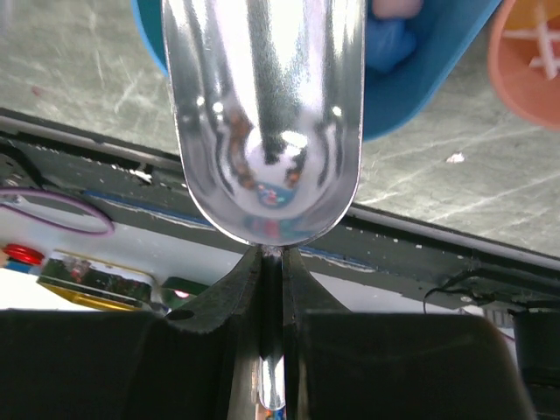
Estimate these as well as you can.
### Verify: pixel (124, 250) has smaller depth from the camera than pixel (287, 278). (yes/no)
No

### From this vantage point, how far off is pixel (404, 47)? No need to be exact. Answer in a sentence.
Judging by eye, pixel (404, 47) is 13 centimetres from the camera.

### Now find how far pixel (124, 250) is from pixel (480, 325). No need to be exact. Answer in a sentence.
The distance of pixel (480, 325) from pixel (124, 250) is about 51 centimetres.

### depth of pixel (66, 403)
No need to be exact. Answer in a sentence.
The range from the camera to pixel (66, 403) is 3 centimetres.

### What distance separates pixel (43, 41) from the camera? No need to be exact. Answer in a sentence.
From the lens, pixel (43, 41) is about 19 centimetres away.

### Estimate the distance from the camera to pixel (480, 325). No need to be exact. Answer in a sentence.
The depth of pixel (480, 325) is 3 centimetres.

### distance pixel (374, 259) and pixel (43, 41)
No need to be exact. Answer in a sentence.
The real-world distance between pixel (374, 259) and pixel (43, 41) is approximately 30 centimetres.

